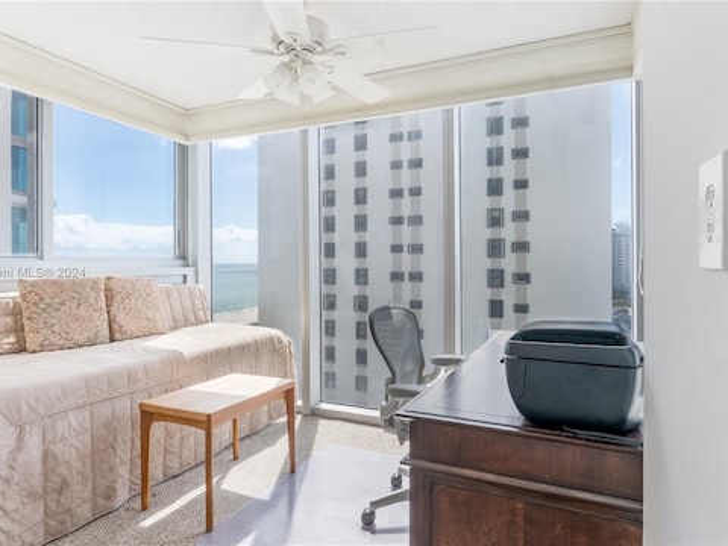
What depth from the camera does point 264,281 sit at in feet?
13.6

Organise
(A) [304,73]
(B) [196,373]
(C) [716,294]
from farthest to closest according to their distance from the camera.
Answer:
(B) [196,373] → (A) [304,73] → (C) [716,294]

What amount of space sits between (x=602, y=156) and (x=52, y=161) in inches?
150

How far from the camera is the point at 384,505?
219 centimetres

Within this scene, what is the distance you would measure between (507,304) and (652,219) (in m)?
2.46

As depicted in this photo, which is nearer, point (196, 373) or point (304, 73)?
point (304, 73)

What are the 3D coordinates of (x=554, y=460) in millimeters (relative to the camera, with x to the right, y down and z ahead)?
(429, 421, 1024)

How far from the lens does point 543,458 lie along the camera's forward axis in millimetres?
1034

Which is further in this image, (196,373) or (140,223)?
(140,223)

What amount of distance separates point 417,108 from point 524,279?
1.41 metres

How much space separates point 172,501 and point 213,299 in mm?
2426

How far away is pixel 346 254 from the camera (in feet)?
12.5

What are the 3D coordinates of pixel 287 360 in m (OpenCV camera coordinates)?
(-0.61, 0.70, 3.70)

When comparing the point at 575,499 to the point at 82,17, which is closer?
the point at 575,499

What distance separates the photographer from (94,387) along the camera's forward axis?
7.61ft

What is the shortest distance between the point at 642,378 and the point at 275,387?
2025 millimetres

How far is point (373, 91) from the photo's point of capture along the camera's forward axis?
8.40 feet

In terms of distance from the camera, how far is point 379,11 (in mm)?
2485

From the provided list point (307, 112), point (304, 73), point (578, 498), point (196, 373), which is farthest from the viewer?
point (307, 112)

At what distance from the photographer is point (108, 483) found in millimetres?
2321

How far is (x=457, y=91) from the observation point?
3.14 m

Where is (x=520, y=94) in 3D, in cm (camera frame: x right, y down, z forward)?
(102, -116, 296)

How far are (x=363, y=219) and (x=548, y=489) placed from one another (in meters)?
2.86
